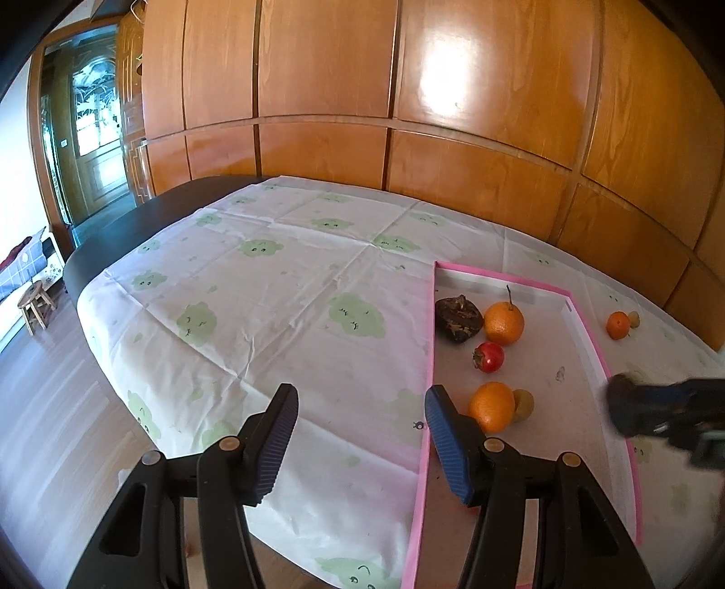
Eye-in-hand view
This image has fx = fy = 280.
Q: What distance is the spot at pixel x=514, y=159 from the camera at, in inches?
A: 15.7 inches.
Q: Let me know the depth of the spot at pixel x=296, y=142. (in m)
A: 0.567 meters.
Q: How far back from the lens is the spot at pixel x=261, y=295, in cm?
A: 27.9 centimeters.
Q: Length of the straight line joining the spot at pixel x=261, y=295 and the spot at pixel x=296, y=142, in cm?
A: 49.6 centimeters.
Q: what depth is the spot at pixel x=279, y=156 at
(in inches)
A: 24.0 inches.
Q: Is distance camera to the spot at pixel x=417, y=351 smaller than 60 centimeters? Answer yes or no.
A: Yes.
